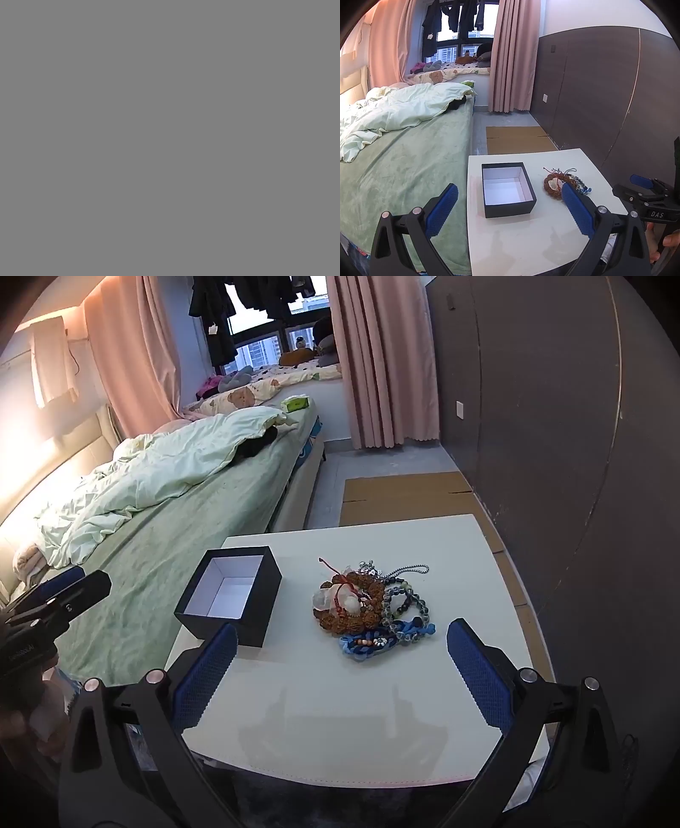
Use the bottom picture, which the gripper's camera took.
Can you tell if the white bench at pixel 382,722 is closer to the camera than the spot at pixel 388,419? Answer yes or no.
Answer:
Yes.
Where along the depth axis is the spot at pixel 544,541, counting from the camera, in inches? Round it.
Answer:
~25 in.
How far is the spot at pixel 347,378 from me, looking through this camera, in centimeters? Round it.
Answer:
~138 cm.
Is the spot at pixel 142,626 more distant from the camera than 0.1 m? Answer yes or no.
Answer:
Yes.
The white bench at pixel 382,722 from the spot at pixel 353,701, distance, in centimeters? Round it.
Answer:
~4 cm.
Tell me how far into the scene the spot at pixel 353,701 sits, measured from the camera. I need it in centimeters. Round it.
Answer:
~23 cm.
